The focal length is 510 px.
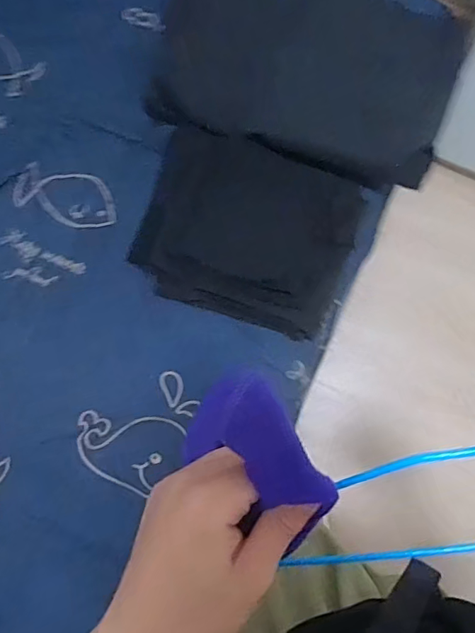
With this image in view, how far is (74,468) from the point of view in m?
0.87

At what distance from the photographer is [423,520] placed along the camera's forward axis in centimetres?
124.4

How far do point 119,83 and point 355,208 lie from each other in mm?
509

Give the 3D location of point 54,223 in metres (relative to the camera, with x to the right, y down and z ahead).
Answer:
(-0.333, -0.172, 0.955)

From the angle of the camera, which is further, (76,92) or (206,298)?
(76,92)

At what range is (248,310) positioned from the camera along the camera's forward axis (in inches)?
34.42

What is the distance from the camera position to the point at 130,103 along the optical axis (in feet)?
3.16

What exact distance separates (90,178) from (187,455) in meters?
0.52

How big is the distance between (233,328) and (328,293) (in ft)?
0.57

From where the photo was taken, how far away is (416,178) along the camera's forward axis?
0.87 metres

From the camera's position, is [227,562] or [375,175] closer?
[227,562]

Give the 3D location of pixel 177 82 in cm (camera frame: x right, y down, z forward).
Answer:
(-10.3, -40.8, 88.5)

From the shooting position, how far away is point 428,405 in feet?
4.20

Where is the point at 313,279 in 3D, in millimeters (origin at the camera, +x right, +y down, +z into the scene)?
(128, -63, 841)

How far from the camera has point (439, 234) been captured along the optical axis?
1.33 metres

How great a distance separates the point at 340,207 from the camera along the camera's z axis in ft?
2.82

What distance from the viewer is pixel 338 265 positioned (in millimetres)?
857

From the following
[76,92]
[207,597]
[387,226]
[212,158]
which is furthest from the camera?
[387,226]

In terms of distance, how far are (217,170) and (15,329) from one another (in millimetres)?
450

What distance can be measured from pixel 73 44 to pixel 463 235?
104.0 cm

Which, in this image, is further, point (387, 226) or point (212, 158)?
point (387, 226)

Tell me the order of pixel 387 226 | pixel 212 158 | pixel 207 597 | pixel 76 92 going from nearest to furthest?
1. pixel 207 597
2. pixel 212 158
3. pixel 76 92
4. pixel 387 226

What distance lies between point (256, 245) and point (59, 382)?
41.3 cm
